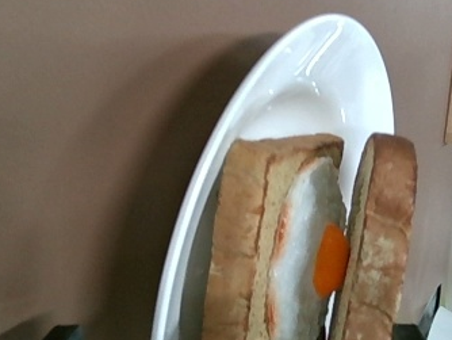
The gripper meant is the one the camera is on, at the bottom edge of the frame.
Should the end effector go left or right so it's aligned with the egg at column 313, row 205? right
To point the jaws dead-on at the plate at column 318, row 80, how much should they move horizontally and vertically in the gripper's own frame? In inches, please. right by 1.3 in, then up by 3.2 in
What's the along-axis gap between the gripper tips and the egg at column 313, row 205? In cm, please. 6.1 cm
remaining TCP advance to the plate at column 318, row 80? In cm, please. 9.3 cm
